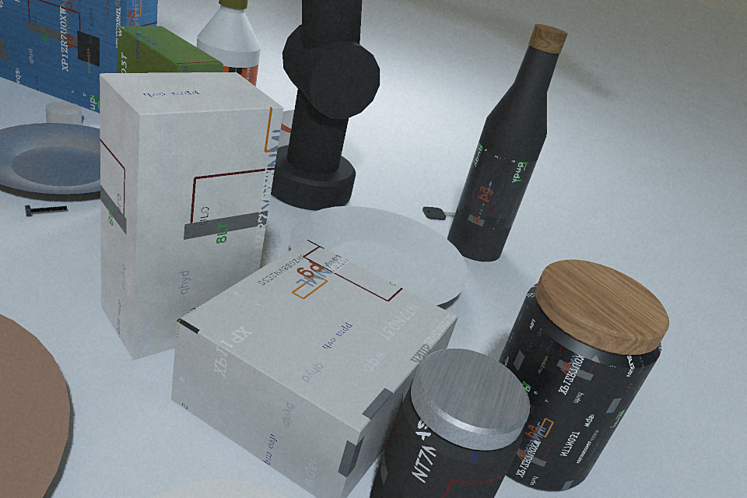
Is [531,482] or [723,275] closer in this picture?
[531,482]

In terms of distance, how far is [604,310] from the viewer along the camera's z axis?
0.363m

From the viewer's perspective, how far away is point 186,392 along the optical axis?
1.308 feet

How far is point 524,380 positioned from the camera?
38.6cm

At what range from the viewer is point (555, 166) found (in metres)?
0.941

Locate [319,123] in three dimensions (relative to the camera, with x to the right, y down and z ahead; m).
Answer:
(-0.054, -0.126, 0.632)

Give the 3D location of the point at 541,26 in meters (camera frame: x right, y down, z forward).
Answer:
(0.151, -0.199, 0.563)

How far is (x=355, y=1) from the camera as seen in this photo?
1.894 feet

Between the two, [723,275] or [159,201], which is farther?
[723,275]

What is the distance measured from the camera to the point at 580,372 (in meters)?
0.359

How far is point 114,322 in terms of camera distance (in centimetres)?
44.9

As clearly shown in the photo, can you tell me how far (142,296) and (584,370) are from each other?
27.7 centimetres

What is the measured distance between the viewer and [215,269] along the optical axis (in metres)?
0.435

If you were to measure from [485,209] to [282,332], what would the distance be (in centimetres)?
30.3

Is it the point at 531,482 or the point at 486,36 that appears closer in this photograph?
the point at 531,482

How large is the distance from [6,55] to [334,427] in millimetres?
679

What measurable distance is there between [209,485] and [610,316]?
0.789ft
